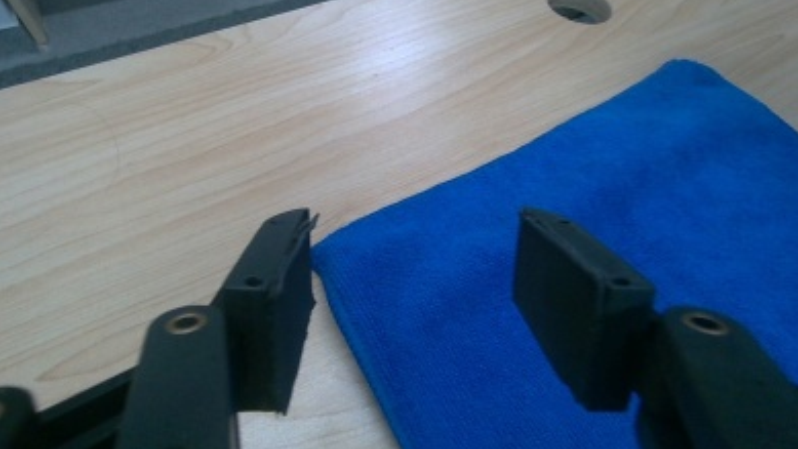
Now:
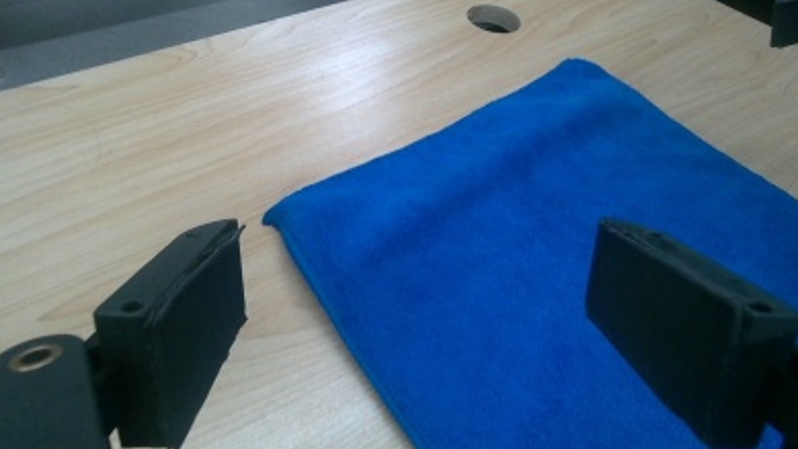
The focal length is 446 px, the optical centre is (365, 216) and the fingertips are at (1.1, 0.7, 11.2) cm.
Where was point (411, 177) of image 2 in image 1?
[481, 212]
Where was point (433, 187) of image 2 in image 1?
[509, 228]
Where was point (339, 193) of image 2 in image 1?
[394, 232]
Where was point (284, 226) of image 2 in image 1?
[327, 276]
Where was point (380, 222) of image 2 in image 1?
[443, 274]
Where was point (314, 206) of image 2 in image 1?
[364, 249]
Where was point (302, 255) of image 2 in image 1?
[348, 318]
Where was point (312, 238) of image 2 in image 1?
[361, 295]
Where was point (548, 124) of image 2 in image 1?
[651, 145]
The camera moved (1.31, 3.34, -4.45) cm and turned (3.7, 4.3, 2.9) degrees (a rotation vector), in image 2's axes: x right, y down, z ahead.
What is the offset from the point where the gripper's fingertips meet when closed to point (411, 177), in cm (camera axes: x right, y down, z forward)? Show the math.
In image 1: (481, 212)
Lens distortion: small
Without the rotation = (481, 212) rotated by (-3.7, -4.3, -2.9) degrees = (446, 236)
Shift in y = 236 - 177 = 59 px
Pixels from centre = 236 - 216 = 20 px
Depth = (focal length × move down - pixels from centre × move ahead) / shift = (446 × 3.34 - 20 × (-4.45)) / 59 = (1489.64 - (-89)) / 59 = 1578.64 / 59 = 26.8 cm
Right of the camera = (x - centre x) × depth / focal length = (411 - 365) × 26.8 / 446 = 2.8 cm
Down from the camera = (y - centre y) × depth / focal length = (177 - 216) × 26.8 / 446 = -2.3 cm
Offset = (right, down, depth) - fingertips = (2.8, -2.3, 26.8) - (1.1, 0.7, 11.2) = (1.7, -3.0, 15.6) cm
If I closed now, would that point be between the fingertips? no
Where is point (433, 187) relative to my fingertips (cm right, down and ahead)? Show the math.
In image 1: (509, 228)
Lens distortion: small
Without the rotation = (509, 228) rotated by (-3.7, -4.3, -2.9) degrees = (474, 250)
Shift in y = 250 - 187 = 63 px
Pixels from centre = 250 - 216 = 34 px
Depth = (focal length × move down - pixels from centre × move ahead) / shift = (446 × 3.34 - 34 × (-4.45)) / 63 = (1489.64 - (-151.3)) / 63 = 1640.94 / 63 = 26.0 cm
Right of the camera = (x - centre x) × depth / focal length = (433 - 365) × 26.0 / 446 = 4.0 cm
Down from the camera = (y - centre y) × depth / focal length = (187 - 216) × 26.0 / 446 = -1.7 cm
Offset = (right, down, depth) - fingertips = (4.0, -1.7, 26.0) - (1.1, 0.7, 11.2) = (2.9, -2.4, 14.8) cm
If I closed now, would that point be between the fingertips? no
